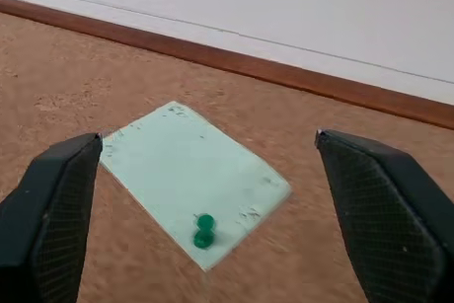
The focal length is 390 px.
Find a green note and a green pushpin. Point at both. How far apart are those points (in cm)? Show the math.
Green note: at (186, 163), depth ≈ 17.2 cm
Green pushpin: at (204, 231), depth ≈ 14.4 cm
Gap in the image plane ≈ 2.2 cm
Depth gap = 17.2 − 14.4 = 2.8 cm
Distance = √(gap in the image plane² + depth gap²) = √(2.2² + 2.8²) = 3.6 cm
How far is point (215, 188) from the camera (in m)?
0.161
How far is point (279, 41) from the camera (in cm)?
26.7
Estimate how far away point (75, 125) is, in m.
0.190
